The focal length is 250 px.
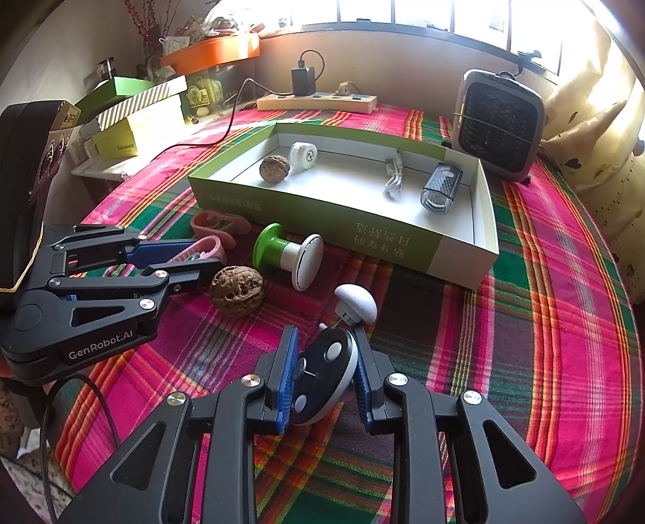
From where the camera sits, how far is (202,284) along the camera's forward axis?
0.465ft

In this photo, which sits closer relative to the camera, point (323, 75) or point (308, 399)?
point (308, 399)

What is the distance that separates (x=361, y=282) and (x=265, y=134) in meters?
0.216

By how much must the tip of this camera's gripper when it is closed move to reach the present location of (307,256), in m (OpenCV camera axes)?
(-0.008, -0.044, 0.004)

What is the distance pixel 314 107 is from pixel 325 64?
21.0 centimetres

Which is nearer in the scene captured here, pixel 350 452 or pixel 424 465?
pixel 424 465

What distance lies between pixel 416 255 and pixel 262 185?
0.524ft

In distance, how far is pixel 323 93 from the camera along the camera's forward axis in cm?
43.8

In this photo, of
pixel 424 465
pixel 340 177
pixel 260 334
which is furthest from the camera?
pixel 340 177

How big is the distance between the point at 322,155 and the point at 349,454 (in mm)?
277

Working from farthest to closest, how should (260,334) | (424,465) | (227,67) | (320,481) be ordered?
(227,67)
(260,334)
(320,481)
(424,465)

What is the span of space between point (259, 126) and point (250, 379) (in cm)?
41.3

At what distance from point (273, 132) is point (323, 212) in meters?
0.187

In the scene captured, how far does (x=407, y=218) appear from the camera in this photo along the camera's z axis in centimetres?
18.8

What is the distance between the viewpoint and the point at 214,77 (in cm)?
44.2

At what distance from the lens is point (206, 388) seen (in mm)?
112

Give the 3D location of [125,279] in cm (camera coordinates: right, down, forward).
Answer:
(-9.6, 0.5, 9.4)

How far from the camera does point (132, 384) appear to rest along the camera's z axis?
10.9cm

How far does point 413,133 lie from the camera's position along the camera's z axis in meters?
0.330

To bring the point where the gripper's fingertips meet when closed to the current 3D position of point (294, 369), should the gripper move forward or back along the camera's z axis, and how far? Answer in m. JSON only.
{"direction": "back", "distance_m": 0.030}

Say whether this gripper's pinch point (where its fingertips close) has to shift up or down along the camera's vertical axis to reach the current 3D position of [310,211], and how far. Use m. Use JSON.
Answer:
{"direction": "up", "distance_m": 0.074}

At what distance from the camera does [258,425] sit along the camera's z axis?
0.214 feet

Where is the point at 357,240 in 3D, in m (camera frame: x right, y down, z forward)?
(0.023, -0.019, 0.157)

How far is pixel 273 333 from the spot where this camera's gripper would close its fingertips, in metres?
0.027

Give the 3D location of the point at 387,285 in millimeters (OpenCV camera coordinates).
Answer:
(41, 9, 150)

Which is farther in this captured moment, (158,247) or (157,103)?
(157,103)

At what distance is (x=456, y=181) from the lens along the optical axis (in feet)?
0.616
